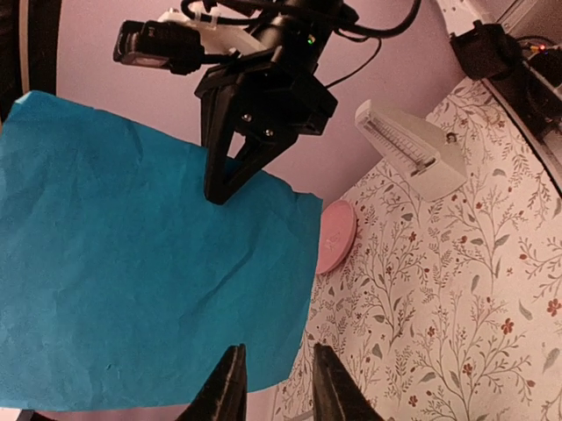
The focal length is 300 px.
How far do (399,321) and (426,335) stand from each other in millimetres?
64

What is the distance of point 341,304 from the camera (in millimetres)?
605

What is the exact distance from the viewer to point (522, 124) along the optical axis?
0.336m

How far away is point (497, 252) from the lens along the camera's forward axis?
0.321 m

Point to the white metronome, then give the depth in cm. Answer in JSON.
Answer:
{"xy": [414, 149], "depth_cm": 43.0}

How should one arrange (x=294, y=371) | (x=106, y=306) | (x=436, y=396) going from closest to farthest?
1. (x=106, y=306)
2. (x=436, y=396)
3. (x=294, y=371)

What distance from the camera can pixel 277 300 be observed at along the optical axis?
258mm

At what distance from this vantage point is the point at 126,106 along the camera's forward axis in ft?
2.446

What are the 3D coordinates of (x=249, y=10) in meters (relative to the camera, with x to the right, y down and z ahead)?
(-0.023, -0.155, 0.202)

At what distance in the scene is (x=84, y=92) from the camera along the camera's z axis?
28.25 inches

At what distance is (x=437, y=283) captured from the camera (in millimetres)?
399

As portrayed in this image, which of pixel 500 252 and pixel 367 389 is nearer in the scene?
pixel 500 252

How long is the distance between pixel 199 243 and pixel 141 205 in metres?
0.050

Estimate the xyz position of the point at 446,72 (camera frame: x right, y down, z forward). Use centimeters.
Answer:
(37.4, -29.9, 54.9)

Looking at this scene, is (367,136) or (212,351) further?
(367,136)

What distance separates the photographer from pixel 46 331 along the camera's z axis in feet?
0.423

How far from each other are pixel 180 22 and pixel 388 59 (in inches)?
21.45

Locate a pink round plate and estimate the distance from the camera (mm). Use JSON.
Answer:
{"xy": [335, 234], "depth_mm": 747}

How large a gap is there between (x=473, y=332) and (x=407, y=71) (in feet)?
1.743
